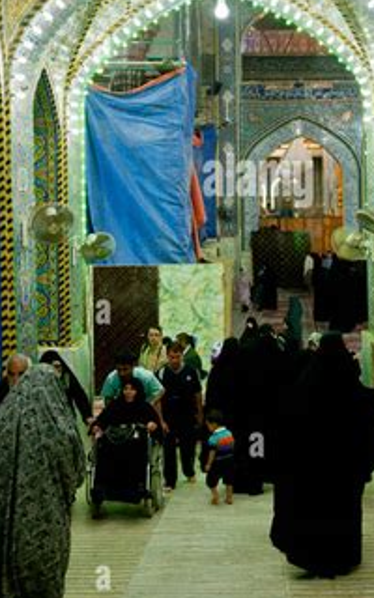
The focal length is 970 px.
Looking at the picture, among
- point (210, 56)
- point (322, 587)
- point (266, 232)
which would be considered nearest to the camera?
point (322, 587)

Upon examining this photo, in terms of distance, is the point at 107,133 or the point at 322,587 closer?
the point at 322,587

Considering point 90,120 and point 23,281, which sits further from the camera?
point 90,120

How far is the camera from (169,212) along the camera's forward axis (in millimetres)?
9907

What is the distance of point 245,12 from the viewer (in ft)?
52.9

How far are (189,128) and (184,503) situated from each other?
4227 millimetres

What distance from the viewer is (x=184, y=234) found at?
32.6 feet

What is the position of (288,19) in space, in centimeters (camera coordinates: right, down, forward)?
(105, -290, 987)

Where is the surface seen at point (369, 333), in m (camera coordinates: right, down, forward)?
(2.07, 0.39, 10.98)

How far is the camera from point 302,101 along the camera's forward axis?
1778 cm

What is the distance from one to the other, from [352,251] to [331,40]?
88.4 inches

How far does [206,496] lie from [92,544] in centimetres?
153

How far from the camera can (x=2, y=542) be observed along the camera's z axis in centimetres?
363

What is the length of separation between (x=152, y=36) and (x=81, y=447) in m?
12.0

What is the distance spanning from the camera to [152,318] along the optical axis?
1152cm

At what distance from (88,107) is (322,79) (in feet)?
28.6

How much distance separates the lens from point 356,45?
995 cm

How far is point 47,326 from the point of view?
1031 cm

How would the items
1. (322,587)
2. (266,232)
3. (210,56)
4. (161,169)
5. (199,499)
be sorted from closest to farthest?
(322,587)
(199,499)
(161,169)
(210,56)
(266,232)

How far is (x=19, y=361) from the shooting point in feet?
15.8

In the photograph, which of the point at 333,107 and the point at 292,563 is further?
the point at 333,107

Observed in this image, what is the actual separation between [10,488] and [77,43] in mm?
7120

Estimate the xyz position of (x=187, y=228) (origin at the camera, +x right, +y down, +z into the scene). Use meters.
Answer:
(0.01, -0.72, 9.91)
